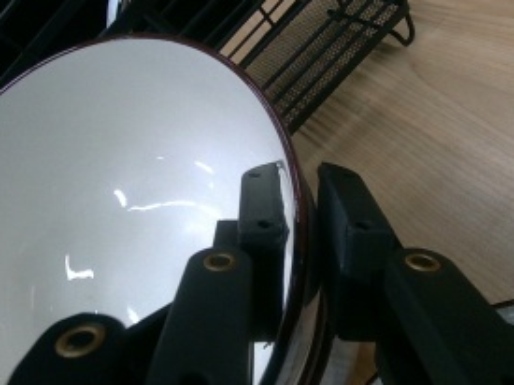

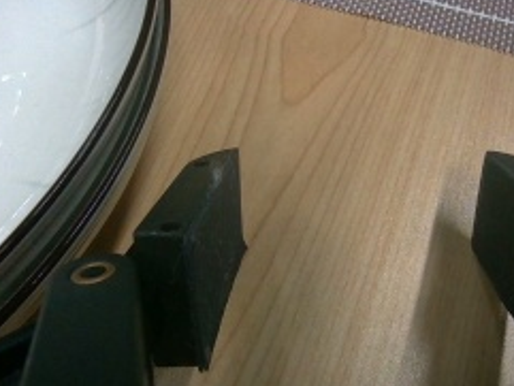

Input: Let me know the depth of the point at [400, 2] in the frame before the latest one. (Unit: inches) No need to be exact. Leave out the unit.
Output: 8
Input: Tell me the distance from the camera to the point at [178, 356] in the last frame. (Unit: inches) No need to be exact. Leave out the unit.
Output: 3
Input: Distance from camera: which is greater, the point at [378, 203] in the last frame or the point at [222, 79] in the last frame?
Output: point at [222, 79] in the last frame
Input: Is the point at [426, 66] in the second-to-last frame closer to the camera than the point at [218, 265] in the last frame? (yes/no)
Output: no
